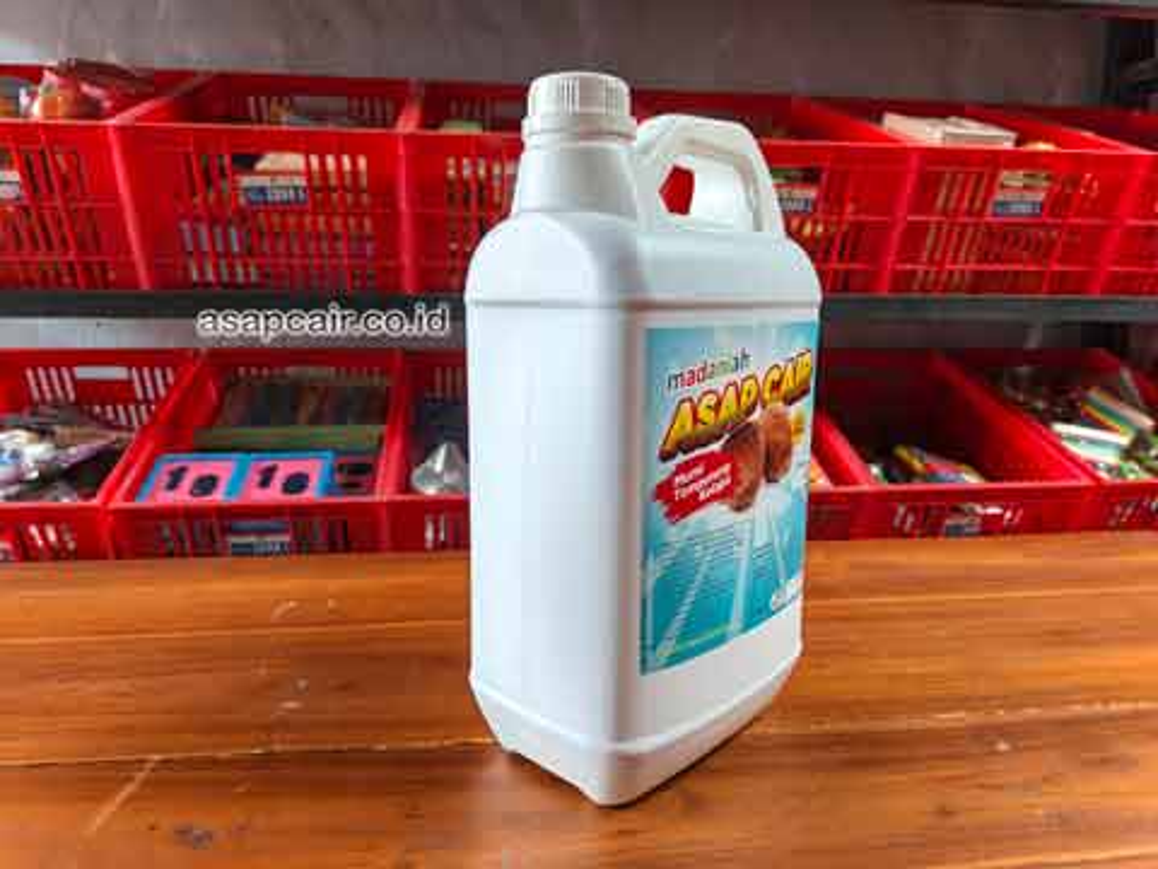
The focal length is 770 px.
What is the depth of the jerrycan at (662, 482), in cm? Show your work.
Edge pixels: (620, 80), (620, 805)
Actual size ~ 35.4 cm
Size in pixels = 805 - 80 = 725 px
Depth = focal length * actual size / size in pixels = 770 * 35.4 / 725 = 37.6 cm
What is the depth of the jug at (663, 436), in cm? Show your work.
Edge pixels: (622, 82), (622, 804)
Actual size ~ 35.3 cm
Size in pixels = 804 - 82 = 722 px
Depth = focal length * actual size / size in pixels = 770 * 35.3 / 722 = 37.6 cm
